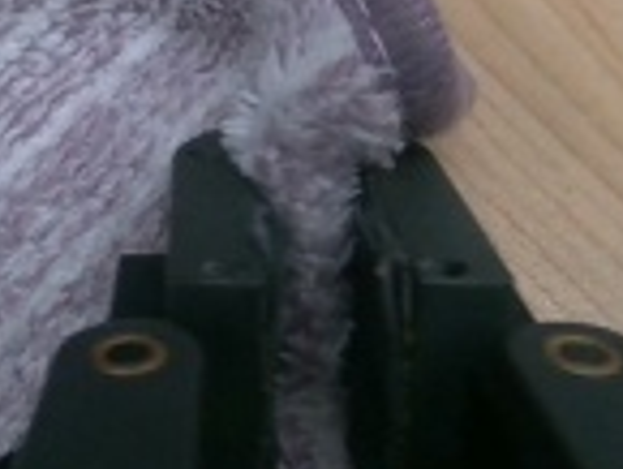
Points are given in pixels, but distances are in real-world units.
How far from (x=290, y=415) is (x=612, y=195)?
0.06m

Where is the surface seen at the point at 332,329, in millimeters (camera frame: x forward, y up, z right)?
(87, -8, 2)

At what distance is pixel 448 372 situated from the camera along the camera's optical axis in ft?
0.25

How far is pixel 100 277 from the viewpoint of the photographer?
8.8 centimetres

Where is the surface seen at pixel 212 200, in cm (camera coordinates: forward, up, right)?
(8.4, 0.3, -0.9)

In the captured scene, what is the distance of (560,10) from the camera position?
0.13 metres

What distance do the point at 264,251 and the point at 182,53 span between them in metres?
0.03

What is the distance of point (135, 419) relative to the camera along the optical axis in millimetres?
62

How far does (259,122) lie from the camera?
9.1cm

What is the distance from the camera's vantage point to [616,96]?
130mm

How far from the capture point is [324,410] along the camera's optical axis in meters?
0.09

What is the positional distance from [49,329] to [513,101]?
0.235 ft

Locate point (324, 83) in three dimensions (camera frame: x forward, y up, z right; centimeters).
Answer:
(8.9, 1.4, 0.1)

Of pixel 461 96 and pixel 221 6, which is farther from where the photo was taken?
pixel 461 96

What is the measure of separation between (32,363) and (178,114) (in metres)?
0.03

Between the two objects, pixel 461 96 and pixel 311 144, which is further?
pixel 461 96

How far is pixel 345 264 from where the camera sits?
0.09 metres

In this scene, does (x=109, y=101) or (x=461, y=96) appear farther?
(x=461, y=96)

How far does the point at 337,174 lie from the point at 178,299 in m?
0.02

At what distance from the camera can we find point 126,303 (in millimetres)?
79
